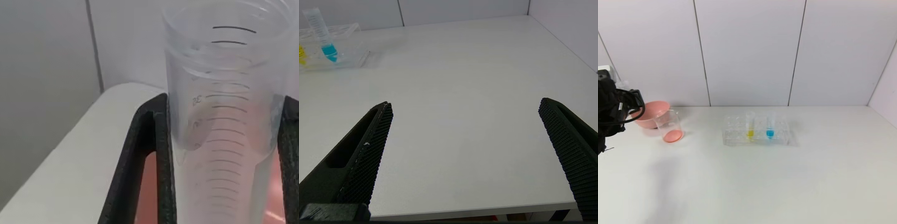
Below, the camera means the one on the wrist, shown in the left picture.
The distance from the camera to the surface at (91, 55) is 18.4 inches.
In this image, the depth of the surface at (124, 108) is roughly 18.1 inches.
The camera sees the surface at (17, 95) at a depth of 22.3 inches.
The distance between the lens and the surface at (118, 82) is 18.8 inches.
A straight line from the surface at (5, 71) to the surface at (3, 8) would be 3.5 inches long.
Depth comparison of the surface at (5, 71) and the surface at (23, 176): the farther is the surface at (23, 176).
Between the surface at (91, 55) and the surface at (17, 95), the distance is 5.6 inches.
